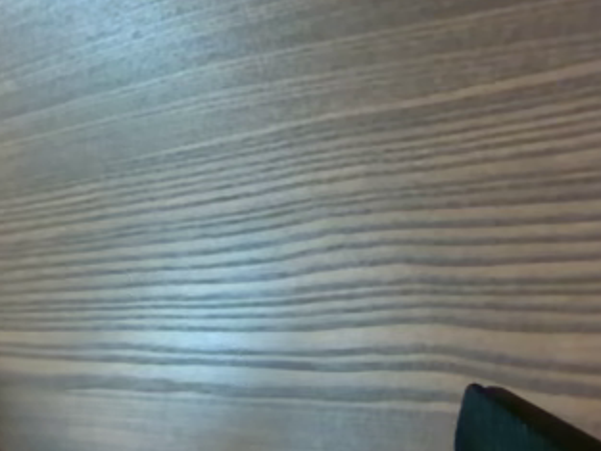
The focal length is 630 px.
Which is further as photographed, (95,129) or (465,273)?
(95,129)

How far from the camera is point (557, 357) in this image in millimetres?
282

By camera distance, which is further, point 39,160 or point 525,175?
point 39,160

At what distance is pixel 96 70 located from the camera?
29.7 centimetres

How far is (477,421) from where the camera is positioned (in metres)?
0.099

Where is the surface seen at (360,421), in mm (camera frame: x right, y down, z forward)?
(28, 98, 332)

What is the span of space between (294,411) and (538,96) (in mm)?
201

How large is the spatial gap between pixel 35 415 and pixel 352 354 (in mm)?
264

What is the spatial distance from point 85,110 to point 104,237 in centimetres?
7.4

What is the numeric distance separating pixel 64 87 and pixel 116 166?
50mm

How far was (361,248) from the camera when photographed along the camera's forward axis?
29.0 cm

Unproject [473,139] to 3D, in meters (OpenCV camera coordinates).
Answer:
(0.065, -0.034, 0.254)

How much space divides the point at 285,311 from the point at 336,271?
0.127 ft

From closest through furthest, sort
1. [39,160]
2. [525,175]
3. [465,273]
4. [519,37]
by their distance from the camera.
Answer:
[519,37] < [525,175] < [465,273] < [39,160]

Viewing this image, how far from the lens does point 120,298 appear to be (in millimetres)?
358

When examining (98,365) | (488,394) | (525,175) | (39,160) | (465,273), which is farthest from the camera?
(98,365)

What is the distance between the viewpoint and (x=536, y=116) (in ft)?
0.796

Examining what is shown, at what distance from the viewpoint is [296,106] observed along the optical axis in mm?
271

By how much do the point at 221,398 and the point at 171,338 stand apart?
44 mm

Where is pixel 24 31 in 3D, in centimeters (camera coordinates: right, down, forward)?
(-14.5, -10.2, 30.3)

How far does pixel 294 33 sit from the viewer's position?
0.846ft

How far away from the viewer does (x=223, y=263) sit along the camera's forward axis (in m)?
0.321

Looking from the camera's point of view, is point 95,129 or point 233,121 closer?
point 233,121
